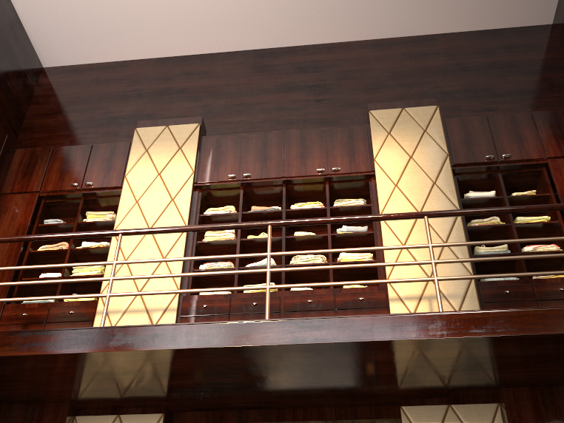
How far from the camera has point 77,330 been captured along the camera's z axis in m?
3.76

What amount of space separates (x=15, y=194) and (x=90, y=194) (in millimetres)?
672

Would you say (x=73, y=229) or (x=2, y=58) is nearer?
(x=73, y=229)

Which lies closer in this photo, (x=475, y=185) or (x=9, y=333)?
(x=9, y=333)

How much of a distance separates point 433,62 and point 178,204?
3.07m

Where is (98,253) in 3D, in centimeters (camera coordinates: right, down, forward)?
(-150, 34, 532)

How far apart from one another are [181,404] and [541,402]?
2.21 metres

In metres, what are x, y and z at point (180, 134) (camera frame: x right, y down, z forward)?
(-0.89, -0.68, 5.81)

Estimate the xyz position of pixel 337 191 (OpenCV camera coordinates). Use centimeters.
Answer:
(47, -16, 552)

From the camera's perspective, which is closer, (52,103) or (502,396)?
(502,396)

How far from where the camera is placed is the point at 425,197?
5.06m

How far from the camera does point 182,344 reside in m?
3.63

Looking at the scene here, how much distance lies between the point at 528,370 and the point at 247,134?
122 inches

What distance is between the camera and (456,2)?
261 inches

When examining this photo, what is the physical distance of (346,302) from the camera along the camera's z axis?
4617 mm

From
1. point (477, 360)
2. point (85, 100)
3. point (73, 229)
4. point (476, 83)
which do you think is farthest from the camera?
point (85, 100)

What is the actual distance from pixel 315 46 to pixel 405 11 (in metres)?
0.98

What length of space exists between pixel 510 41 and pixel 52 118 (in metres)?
4.72

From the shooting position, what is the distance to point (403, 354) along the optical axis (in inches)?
143

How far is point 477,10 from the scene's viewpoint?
22.0 ft

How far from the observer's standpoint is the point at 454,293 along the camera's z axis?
450 cm

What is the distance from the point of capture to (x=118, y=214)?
17.3 ft

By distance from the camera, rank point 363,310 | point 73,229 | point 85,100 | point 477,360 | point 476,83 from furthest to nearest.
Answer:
1. point 85,100
2. point 476,83
3. point 73,229
4. point 363,310
5. point 477,360
